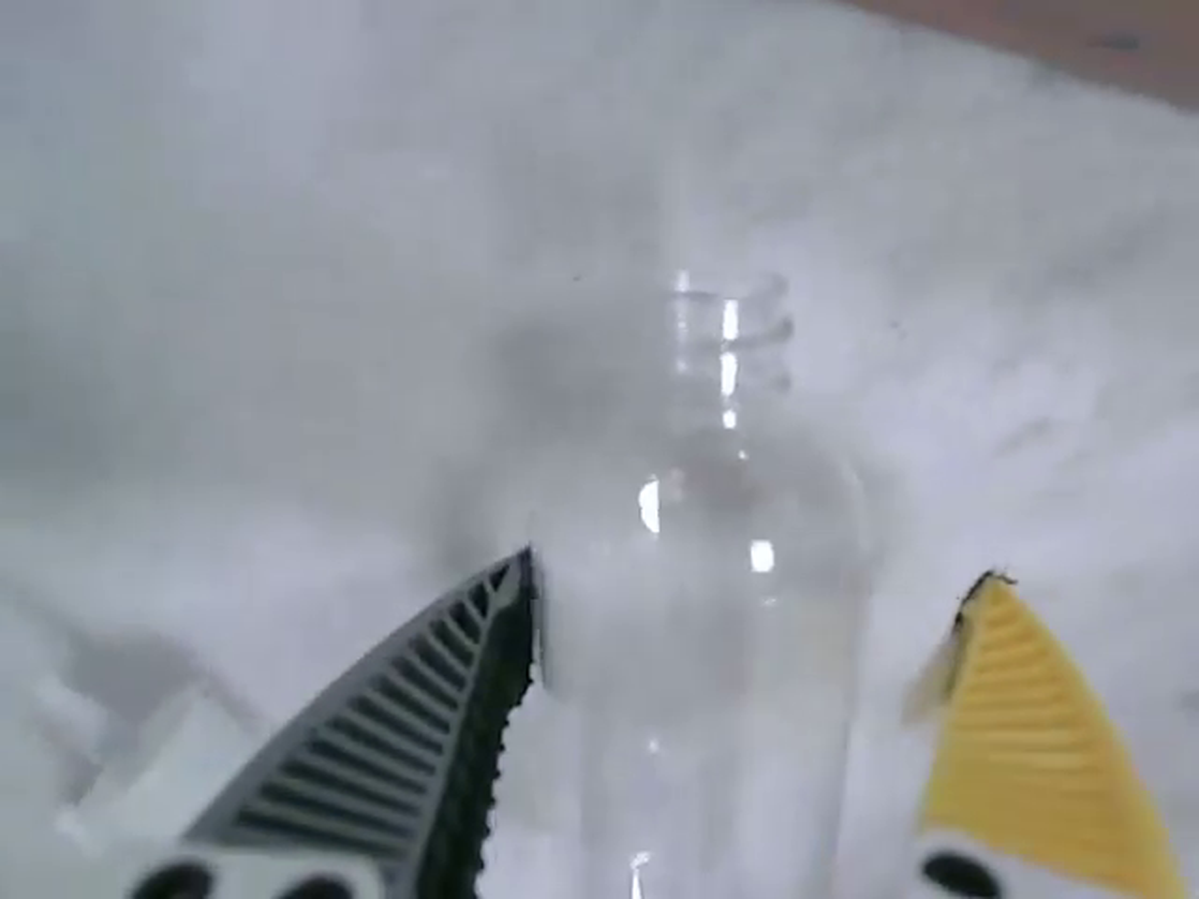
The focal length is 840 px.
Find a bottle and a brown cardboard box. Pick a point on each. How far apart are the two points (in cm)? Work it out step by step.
Bottle: at (705, 590), depth ~ 12.4 cm
Brown cardboard box: at (1138, 45), depth ~ 10.9 cm
Gap in the image plane ~ 9.1 cm
Depth gap = 12.4 - 10.9 = 1.5 cm
Total distance = sqrt(gap in the image plane**2 + depth gap**2) = sqrt(9.1**2 + 1.5**2) = 9.2 cm
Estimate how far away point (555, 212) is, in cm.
11.6
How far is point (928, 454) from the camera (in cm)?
12.9
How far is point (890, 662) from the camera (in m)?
0.140
